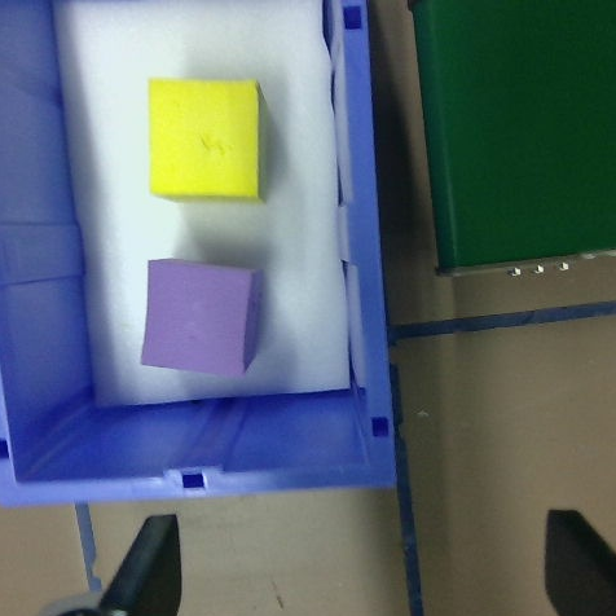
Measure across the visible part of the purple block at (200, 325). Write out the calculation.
Actual size: about 6.1 cm
Edges: (194, 371), (208, 265)
Size in pixels = sqrt((208 - 194)^2 + (371 - 265)^2) = 107 px
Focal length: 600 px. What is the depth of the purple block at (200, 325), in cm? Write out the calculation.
Depth = focal length * actual size / size in pixels = 600 * 6.1 / 107 = 34.2 cm
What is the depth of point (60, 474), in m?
0.314
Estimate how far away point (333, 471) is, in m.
0.301
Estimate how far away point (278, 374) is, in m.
0.398
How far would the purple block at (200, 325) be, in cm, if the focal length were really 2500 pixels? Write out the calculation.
Depth = focal length * actual size / size in pixels = 2500 * 6.1 / 107 = 142.5 cm
